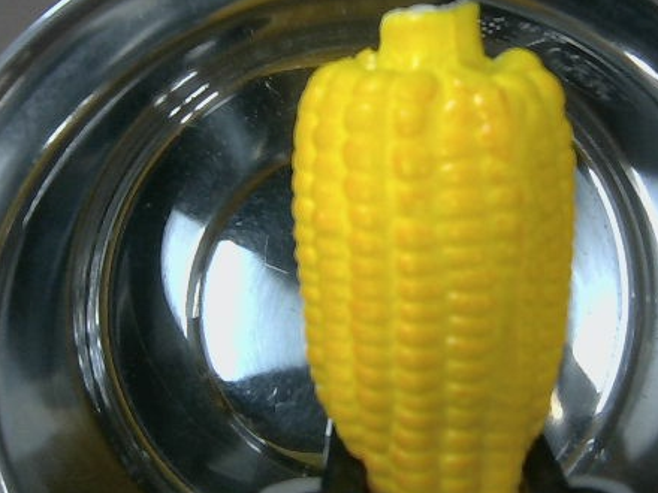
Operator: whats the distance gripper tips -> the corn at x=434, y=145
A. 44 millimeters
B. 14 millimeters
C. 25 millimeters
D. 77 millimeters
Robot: D. 77 millimeters
